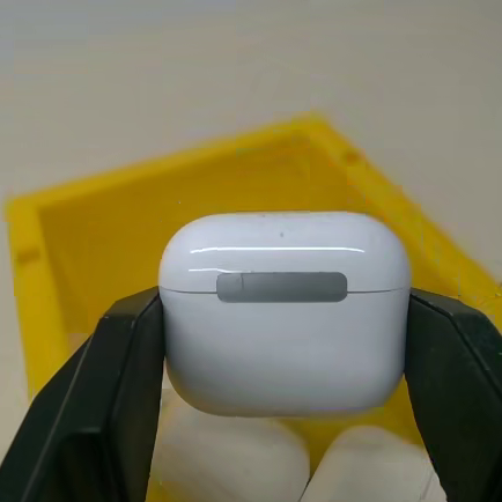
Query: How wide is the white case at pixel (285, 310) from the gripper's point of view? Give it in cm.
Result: 4.6 cm
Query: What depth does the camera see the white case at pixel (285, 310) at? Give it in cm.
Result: Estimated at 8.5 cm.
